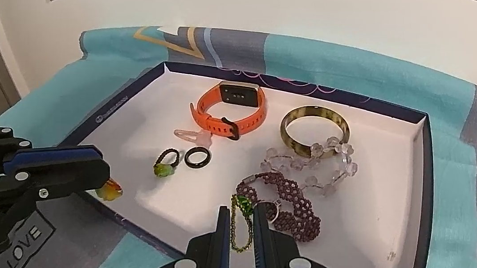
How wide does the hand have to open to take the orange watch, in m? 0.069 m.
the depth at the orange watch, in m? 0.272 m.
